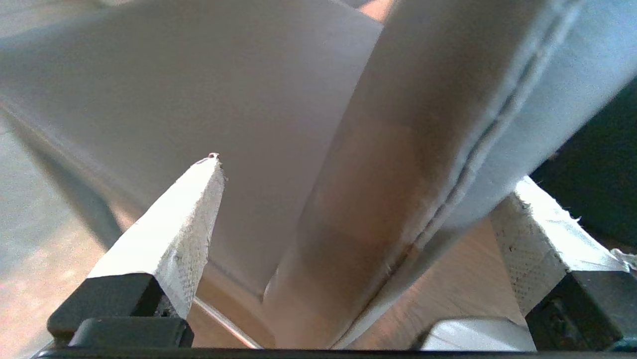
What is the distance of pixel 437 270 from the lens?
875mm

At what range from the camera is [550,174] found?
31.63 inches

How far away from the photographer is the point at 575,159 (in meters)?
0.75

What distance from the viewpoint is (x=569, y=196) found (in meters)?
0.81
